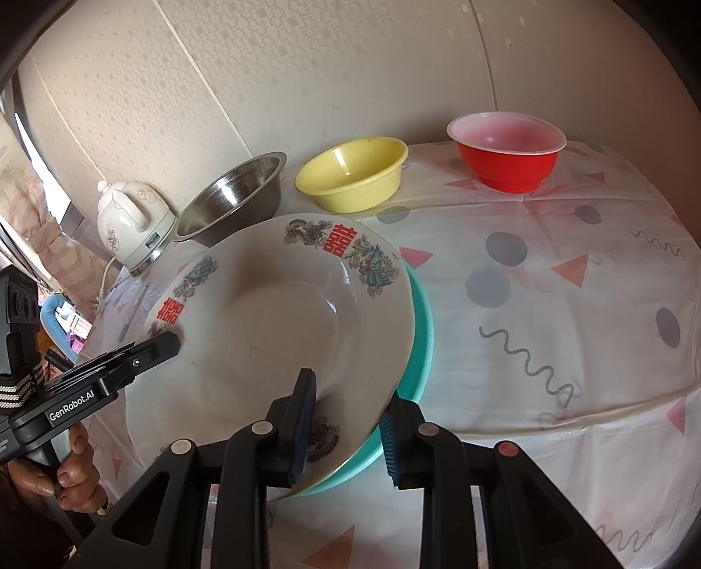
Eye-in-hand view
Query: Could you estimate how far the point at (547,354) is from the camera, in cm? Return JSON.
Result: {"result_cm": 11.8}
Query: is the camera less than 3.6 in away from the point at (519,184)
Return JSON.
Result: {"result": false}
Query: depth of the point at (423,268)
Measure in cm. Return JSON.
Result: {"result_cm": 18.2}
